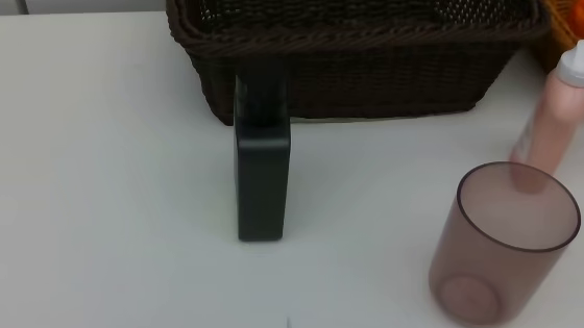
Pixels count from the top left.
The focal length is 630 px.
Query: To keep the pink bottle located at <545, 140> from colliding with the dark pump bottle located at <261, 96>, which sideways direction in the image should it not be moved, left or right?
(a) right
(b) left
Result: (b) left
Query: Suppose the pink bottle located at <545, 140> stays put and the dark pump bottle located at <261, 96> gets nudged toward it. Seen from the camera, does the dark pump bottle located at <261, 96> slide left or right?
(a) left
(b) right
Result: (b) right
